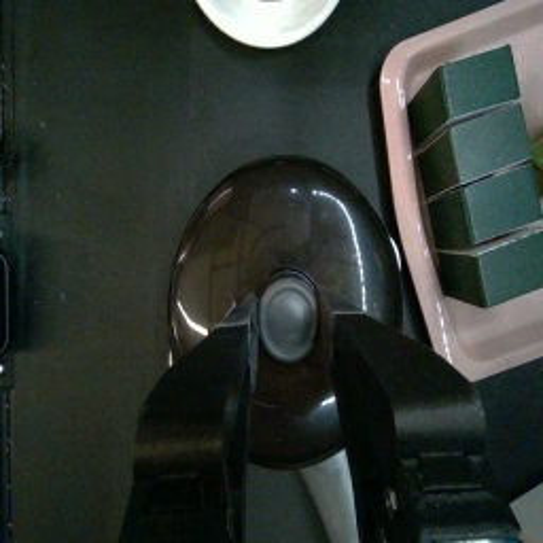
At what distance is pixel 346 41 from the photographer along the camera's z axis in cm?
20.3

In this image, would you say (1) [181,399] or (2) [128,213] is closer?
(1) [181,399]

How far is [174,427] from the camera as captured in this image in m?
0.071

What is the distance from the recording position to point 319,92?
20.2 cm

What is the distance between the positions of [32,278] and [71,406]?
0.200ft

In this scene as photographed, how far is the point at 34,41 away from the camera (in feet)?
0.665

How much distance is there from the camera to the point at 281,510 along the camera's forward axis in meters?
0.189

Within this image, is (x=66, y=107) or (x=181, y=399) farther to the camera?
(x=66, y=107)

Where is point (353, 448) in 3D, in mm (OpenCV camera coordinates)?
(27, 43, 107)

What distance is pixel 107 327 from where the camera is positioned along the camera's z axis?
0.194 m

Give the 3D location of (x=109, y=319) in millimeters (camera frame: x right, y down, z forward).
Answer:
(-95, 20, 194)

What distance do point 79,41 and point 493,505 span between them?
255 millimetres

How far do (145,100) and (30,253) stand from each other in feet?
0.316

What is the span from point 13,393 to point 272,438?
15.8 centimetres

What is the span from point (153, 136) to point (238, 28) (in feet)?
0.228

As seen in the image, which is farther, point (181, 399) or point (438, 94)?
point (438, 94)

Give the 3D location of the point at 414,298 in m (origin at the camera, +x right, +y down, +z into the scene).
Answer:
(0.085, 0.011, 0.197)

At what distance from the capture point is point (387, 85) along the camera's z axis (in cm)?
19.2

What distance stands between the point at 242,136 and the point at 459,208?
0.122m

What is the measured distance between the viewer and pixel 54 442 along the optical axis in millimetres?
191

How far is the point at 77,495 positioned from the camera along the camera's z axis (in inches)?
7.45
